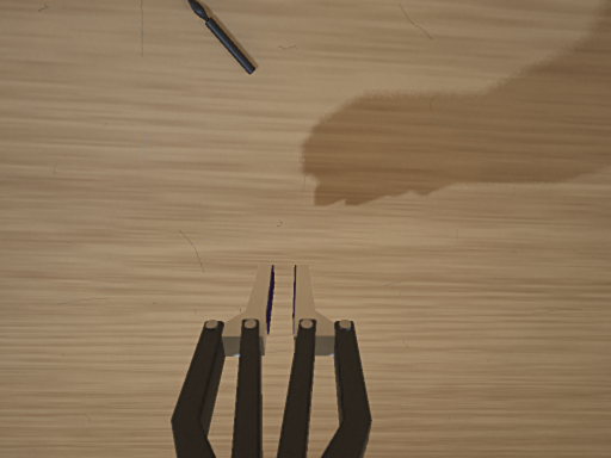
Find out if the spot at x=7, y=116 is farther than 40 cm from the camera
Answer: no
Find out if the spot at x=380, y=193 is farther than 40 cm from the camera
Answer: no
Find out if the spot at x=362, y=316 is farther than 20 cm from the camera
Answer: yes
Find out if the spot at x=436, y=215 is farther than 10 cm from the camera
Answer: yes
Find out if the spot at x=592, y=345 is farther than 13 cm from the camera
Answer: yes
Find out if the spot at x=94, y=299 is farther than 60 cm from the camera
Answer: no
